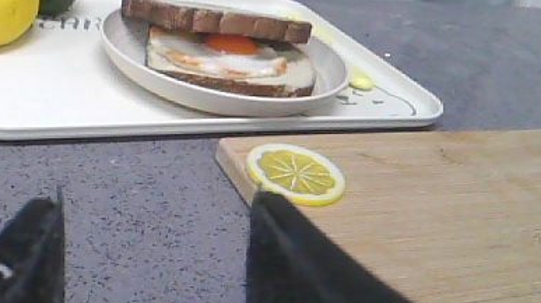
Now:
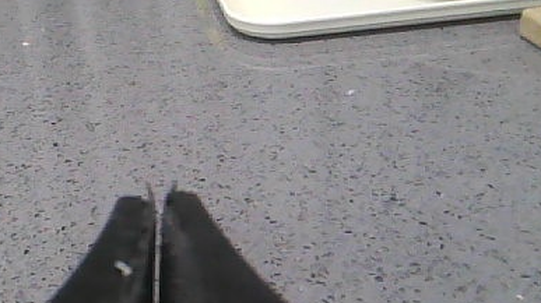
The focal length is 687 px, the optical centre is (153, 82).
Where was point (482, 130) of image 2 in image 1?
[164, 280]
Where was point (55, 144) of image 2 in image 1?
out of view
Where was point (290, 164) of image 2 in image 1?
out of view
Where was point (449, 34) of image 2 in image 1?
[159, 150]
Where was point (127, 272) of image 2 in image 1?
on the gripper
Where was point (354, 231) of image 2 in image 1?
out of view
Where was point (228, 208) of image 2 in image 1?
out of view
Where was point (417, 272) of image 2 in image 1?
out of view
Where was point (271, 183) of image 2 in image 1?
out of view
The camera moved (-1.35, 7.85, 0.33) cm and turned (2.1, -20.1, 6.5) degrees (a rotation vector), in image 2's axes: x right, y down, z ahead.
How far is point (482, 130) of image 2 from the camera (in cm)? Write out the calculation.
In image 1: (164, 280)
Lens distortion: small
Corrected for the turn = (164, 280) rotated by (-2.1, 20.1, -6.5) degrees = (445, 307)
Disparity in y = 307 − 130 = 177 px
Pixels from centre = 307 − 82 = 225 px
Depth = (focal length × move down − pixels from centre × move ahead) ÷ disparity = (687 × 7.85 − 225 × 0.33) ÷ 177 = (5392.95 − 74.25) ÷ 177 = 5318.7 ÷ 177 = 30.0 cm
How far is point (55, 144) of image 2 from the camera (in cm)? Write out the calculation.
In image 1: out of view, so can't triangulate
Depth by eye ≈ 32.4 cm
